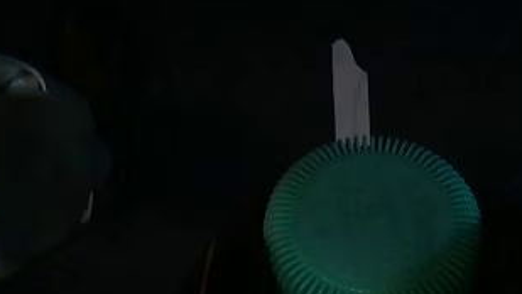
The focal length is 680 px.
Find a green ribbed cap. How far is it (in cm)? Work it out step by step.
Location: (372, 220)
Edges: (269, 253), (477, 253)
Apparent size = 477 − 269 = 208 px
Physical size ≈ 2.5 cm
Depth = focal length × physical size / apparent size = 680 × 2.5 / 208 = 8.2 cm
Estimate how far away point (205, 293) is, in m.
0.08
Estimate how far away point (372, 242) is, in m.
0.08
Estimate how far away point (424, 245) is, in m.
0.08
